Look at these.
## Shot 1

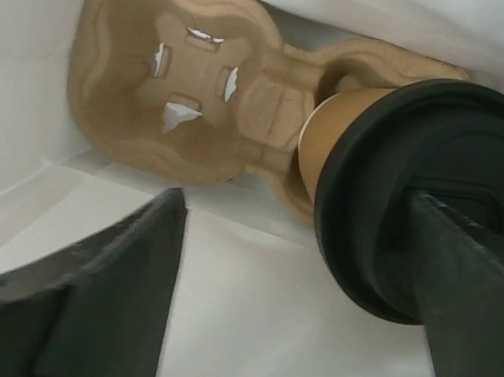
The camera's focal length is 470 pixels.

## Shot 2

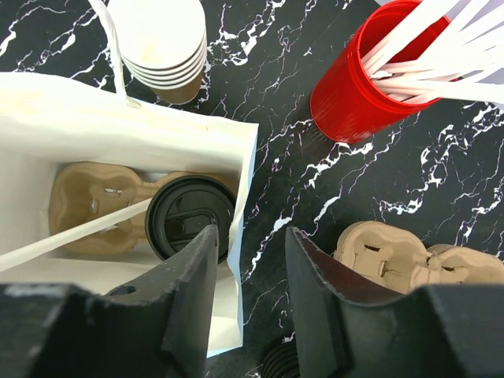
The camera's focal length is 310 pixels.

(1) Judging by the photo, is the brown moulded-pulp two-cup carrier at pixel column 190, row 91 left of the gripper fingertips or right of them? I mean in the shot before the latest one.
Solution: left
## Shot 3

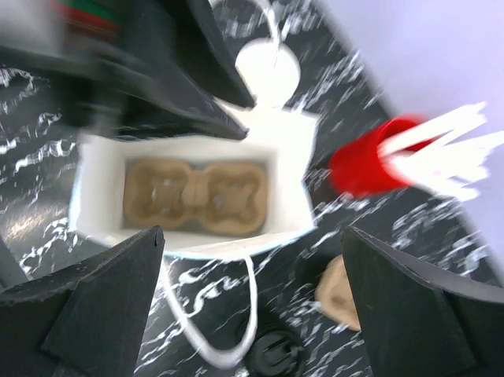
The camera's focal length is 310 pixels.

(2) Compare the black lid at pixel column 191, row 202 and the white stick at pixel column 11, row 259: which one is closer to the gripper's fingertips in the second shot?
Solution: black lid
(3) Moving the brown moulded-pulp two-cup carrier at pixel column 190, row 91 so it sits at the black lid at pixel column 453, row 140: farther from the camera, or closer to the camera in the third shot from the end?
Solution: closer
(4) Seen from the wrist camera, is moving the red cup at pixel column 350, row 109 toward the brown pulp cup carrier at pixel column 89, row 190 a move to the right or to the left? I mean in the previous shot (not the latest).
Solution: left
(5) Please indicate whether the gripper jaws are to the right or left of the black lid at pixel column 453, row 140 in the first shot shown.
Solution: left
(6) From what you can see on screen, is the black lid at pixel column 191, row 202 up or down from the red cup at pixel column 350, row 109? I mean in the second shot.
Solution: down
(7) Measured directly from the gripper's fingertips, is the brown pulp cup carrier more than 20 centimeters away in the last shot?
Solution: yes
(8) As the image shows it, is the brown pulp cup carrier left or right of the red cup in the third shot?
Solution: left
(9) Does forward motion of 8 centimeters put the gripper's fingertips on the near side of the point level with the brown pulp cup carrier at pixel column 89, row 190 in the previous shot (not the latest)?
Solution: yes
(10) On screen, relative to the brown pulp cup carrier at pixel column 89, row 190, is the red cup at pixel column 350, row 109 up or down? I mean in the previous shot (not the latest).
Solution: up
